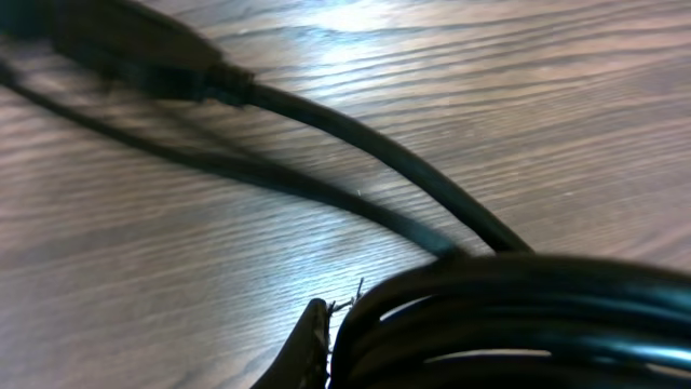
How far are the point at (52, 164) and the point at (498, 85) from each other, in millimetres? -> About 204 mm.
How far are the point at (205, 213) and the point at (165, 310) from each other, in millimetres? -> About 57 mm.
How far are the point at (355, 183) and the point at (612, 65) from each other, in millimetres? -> About 150 mm.
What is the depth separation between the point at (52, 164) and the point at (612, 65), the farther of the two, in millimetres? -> About 39 mm.
